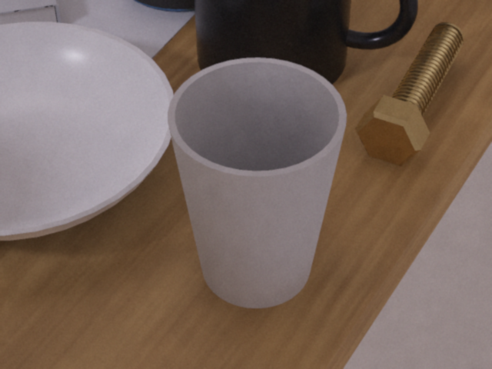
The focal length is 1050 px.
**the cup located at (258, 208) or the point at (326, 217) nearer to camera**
cup located at (258, 208)

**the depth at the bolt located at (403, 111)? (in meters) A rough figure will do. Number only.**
0.53

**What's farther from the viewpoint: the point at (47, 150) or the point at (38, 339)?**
point at (47, 150)

